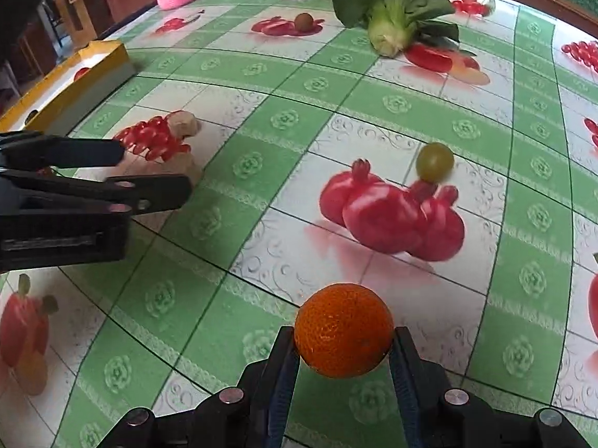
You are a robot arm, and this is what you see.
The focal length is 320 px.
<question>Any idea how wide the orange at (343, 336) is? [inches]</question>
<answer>1.3 inches</answer>
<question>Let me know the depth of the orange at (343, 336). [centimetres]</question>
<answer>9.8 centimetres</answer>
